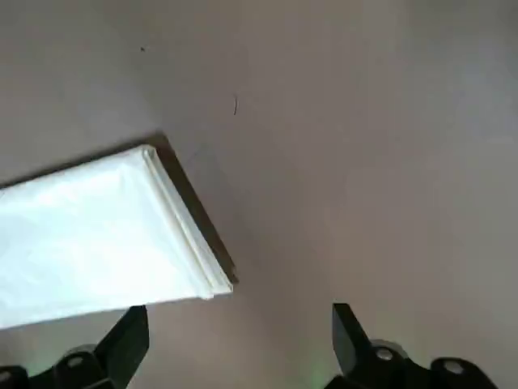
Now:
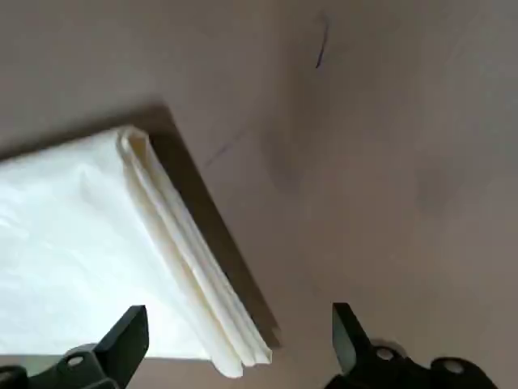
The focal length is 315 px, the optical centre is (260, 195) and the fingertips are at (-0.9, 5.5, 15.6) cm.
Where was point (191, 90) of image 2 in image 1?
[176, 124]
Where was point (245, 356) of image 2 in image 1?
[216, 287]
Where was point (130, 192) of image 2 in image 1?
[150, 184]
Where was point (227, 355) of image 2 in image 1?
[206, 285]
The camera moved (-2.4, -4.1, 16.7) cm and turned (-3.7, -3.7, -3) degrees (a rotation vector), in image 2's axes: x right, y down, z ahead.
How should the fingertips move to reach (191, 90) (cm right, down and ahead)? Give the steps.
Match in image 1: (176, 124)
Lens distortion: small, but the parallax is too slight for a reliable depth
Depth by eye ≈ 15.2 cm
Right of the camera = (x − centre x) × depth / focal length = (191 − 260) × 15.2 / 315 = -3.3 cm
Down from the camera = (y − centre y) × depth / focal length = (90 − 195) × 15.2 / 315 = -5.1 cm
Offset = (right, down, depth) − fingertips = (-3.3, -5.1, 15.2) − (-0.9, 5.5, 15.6) = (-2.4, -10.6, -0.4) cm
Between the fingers? no
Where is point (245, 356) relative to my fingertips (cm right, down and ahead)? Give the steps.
Match in image 1: (216, 287)
Lens distortion: small
With the camera's turn undone = (216, 287) rotated by (3.7, 3.7, 3) degrees = (233, 263)
Parallax in y = 263 − 356 = -93 px
Pixels from centre = 263 − 195 = 68 px
Depth = (focal length × move down − pixels from centre × move ahead) / parallax = (315 × (-4.1) − 68 × 16.7) / (-93) = (-1291.5 − 1135.6) / (-93) = -2427.1 / (-93) = 26.1 cm
Right of the camera ≈ -1.2 cm
Down from the camera ≈ 13.5 cm
Offset = (right, down, depth) − fingertips = (-1.2, 13.5, 26.1) − (-0.9, 5.5, 15.6) = (-0.3, 8.0, 10.5) cm
Between the fingers? no
